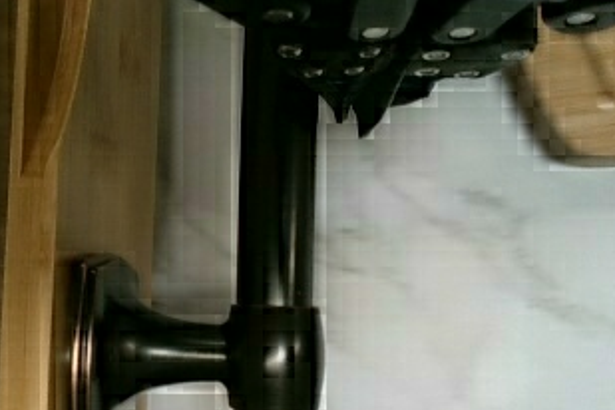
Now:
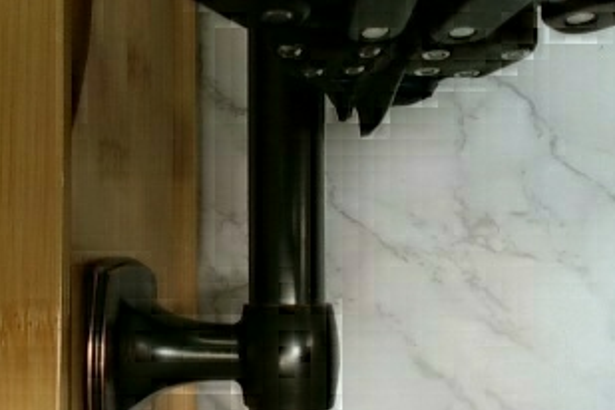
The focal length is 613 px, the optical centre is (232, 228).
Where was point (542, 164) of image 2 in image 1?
[367, 183]
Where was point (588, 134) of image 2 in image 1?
[410, 158]
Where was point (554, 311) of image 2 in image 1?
[370, 323]
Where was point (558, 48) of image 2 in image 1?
hidden
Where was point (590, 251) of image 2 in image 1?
[405, 268]
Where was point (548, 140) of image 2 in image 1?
[374, 161]
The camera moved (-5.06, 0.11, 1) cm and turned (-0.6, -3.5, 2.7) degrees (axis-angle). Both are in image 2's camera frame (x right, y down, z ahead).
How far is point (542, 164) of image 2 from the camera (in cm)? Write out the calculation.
Same point in image 1: (367, 183)
Lens distortion: small
Without the rotation = (367, 183) rotated by (0.6, 3.5, -2.7) degrees = (404, 168)
Parallax in x = 404 - 542 = -138 px
Pixels from centre = 404 - 232 = 172 px
Depth = (focal length · move right - pixels from centre · move ahead) / parallax = (613 · (-5.06) - 172 · 1) / (-138) = (-3101.78 - 172) / (-138) = -3273.78 / (-138) = 23.7 cm
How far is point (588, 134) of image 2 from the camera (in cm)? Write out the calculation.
Same point in image 1: (410, 158)
Lens distortion: small
Without the rotation = (410, 158) rotated by (0.6, 3.5, -2.7) degrees = (448, 141)
Parallax in x = 448 - 588 = -140 px
Pixels from centre = 448 - 232 = 216 px
Depth = (focal length · move right - pixels from centre · move ahead) / parallax = (613 · (-5.06) - 216 · 1) / (-140) = (-3101.78 - 216) / (-140) = -3317.78 / (-140) = 23.7 cm
